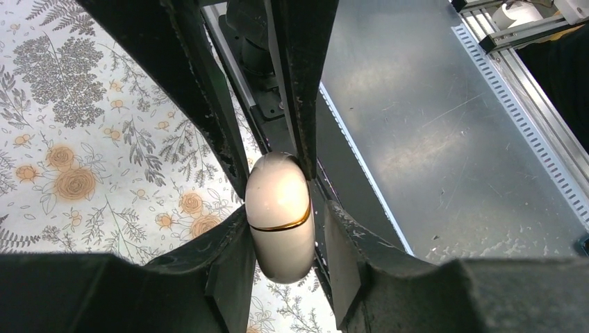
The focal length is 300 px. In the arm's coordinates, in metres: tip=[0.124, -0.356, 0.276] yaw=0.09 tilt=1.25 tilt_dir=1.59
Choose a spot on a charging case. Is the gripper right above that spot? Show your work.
Charging case: pixel (280, 215)
Spot straight below the gripper: (291, 207)
Error right in the picture: about -0.013 m
Error up in the picture: about -0.015 m
Picture right, in the arm's axes = (cos(yaw), sin(yaw)) = (cos(0.09), sin(0.09)) = (0.996, 0.090)
Picture up, in the arm's axes = (-sin(yaw), cos(yaw)) = (-0.090, 0.996)
Move = error right * picture right + error up * picture up = -0.013 * (0.996, 0.090) + (-0.015) * (-0.090, 0.996) = (-0.012, -0.016) m
New position = tip + move = (0.124, -0.356) + (-0.012, -0.016) = (0.112, -0.372) m
Distance to move = sqrt((-0.012)^2 + (-0.016)^2) = 0.02000 m
Lined up (within 0.02 m)? 0.02000 >= 0.02, so no
